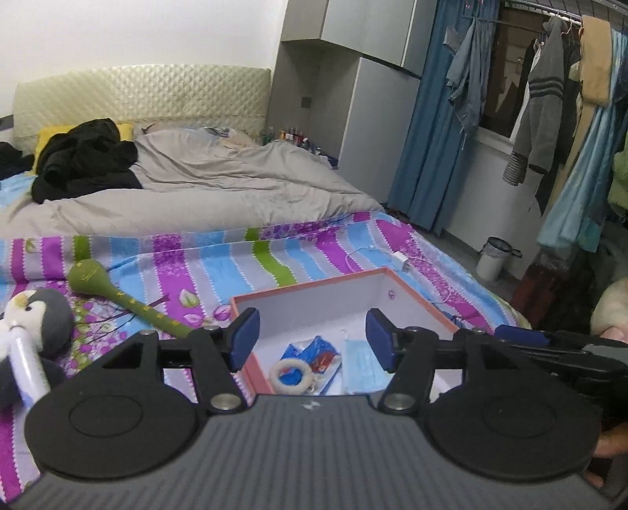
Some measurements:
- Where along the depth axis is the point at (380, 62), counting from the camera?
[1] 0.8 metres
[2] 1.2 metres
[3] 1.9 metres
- [3]
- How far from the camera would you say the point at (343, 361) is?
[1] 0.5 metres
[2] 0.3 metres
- [1]
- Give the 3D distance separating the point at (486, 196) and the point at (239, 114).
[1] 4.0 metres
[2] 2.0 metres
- [2]
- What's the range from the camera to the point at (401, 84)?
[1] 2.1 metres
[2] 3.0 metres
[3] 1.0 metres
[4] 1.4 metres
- [1]
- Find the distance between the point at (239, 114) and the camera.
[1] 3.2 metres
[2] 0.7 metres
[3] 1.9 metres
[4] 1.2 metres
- [3]
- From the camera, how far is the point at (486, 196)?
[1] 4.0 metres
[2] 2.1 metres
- [2]
